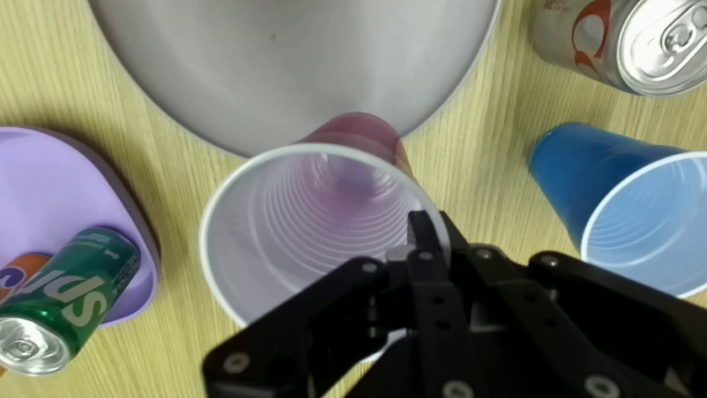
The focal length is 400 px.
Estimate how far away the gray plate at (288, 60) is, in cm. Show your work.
Actual size ~ 23.2 cm
Edge pixels: (132, 78), (463, 78)
Size in pixels = 463 - 132 = 331 px
Depth = focal length * actual size / size in pixels = 400 * 23.2 / 331 = 28.0 cm
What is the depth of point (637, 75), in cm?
19.4
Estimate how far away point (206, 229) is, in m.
0.15
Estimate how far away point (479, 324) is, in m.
0.11
